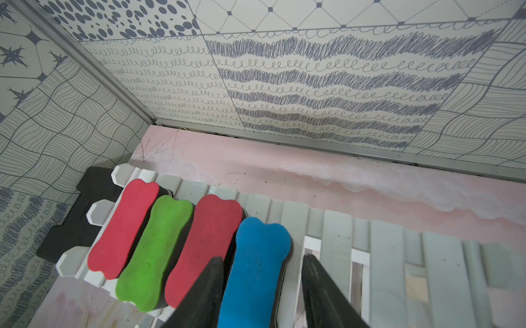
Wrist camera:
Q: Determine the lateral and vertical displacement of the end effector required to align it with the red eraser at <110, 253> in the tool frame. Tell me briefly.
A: Go 11.5 centimetres to the left and 3.4 centimetres down.
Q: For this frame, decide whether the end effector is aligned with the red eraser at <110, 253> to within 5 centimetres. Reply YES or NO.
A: NO
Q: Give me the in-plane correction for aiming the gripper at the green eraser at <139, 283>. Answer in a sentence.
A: To face the green eraser at <139, 283> head-on, the hand should translate 8.3 centimetres to the left and 3.8 centimetres down.
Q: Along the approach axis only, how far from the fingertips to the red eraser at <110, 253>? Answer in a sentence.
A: The fingertips would draw level with the red eraser at <110, 253> after a forward move of 3.2 centimetres.
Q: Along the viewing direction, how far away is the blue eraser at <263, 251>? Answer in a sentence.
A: The estimated depth of the blue eraser at <263, 251> from the camera is 11.9 centimetres.
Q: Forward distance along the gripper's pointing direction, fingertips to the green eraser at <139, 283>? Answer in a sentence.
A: In the gripper's forward direction, the gap from the tips to the green eraser at <139, 283> measures 1.4 centimetres.
